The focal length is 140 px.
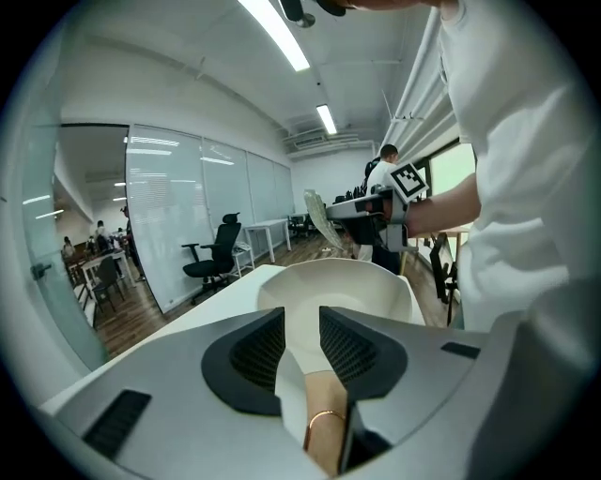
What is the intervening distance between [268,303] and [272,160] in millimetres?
4242

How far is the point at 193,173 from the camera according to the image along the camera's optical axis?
176.5cm

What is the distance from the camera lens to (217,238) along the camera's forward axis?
6.422 feet

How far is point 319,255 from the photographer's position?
2.87 metres

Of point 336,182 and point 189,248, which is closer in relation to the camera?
point 189,248

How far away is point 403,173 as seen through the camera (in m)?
0.20

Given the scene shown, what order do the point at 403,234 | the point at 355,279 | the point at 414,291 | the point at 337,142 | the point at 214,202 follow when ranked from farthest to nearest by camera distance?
the point at 337,142 → the point at 214,202 → the point at 414,291 → the point at 355,279 → the point at 403,234

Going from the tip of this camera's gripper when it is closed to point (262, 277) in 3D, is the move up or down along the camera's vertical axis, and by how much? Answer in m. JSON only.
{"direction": "down", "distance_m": 0.115}

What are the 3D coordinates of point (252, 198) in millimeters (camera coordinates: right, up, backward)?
(-1147, 877, -3050)

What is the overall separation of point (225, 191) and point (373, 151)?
4085 mm

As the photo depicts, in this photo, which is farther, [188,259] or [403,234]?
[188,259]

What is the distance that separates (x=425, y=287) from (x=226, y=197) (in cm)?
340.2

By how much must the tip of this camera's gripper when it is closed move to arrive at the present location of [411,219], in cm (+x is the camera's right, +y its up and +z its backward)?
(18.6, 8.3, -10.3)

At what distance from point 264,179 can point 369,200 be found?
12.106ft

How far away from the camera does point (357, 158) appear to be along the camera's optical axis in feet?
12.96

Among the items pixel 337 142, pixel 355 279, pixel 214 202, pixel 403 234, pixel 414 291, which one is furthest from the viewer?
pixel 337 142

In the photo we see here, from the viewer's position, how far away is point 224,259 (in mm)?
1767

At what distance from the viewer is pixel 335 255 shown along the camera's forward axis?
108.85 inches

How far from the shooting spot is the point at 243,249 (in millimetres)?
2184

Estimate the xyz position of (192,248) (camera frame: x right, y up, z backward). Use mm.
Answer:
(-1548, -173, -1681)

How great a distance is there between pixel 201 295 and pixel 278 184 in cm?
350.2

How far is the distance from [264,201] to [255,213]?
484 millimetres

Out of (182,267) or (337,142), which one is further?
(337,142)

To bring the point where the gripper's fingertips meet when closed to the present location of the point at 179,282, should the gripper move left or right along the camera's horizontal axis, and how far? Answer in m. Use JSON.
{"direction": "left", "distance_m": 1.732}

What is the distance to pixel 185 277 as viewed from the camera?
5.427 feet

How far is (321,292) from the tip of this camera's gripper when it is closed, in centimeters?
31.5

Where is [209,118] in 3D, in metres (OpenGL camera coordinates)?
(-1.654, 2.116, -1.802)
